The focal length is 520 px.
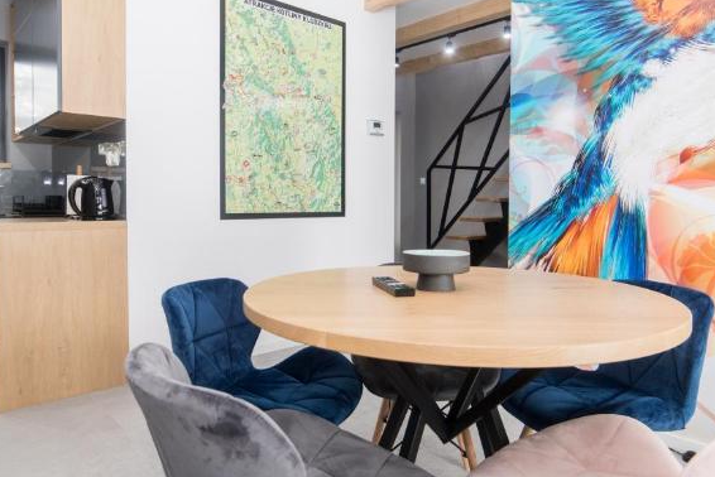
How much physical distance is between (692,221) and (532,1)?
55.6 inches

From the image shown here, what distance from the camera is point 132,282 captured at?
3.08 meters

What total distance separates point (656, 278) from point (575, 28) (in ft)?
4.25

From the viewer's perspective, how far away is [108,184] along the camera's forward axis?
312 centimetres

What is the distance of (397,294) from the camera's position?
138 cm

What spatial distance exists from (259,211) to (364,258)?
1.13m

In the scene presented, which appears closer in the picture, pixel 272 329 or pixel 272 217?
pixel 272 329

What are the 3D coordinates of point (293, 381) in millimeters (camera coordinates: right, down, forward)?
(-218, 482, 1772)

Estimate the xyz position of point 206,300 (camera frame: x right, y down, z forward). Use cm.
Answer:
(-53, 22, 183)

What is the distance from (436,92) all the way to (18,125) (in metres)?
5.60

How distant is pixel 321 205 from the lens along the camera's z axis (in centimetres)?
397

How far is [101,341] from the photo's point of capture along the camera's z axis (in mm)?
2966

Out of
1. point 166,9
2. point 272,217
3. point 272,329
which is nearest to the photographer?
point 272,329

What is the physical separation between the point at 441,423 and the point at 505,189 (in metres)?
4.14

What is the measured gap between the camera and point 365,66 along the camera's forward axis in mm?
4219

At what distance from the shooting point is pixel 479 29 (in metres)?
5.56

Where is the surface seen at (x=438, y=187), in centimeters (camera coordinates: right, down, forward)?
(119, -77, 762)

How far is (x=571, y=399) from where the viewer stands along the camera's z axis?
164 cm

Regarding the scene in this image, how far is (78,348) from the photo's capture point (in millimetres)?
2892

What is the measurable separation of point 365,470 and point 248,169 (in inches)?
106

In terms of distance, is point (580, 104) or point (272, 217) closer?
point (580, 104)

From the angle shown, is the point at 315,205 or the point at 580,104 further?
the point at 315,205

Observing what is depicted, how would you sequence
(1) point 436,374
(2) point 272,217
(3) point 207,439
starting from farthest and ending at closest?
1. (2) point 272,217
2. (1) point 436,374
3. (3) point 207,439
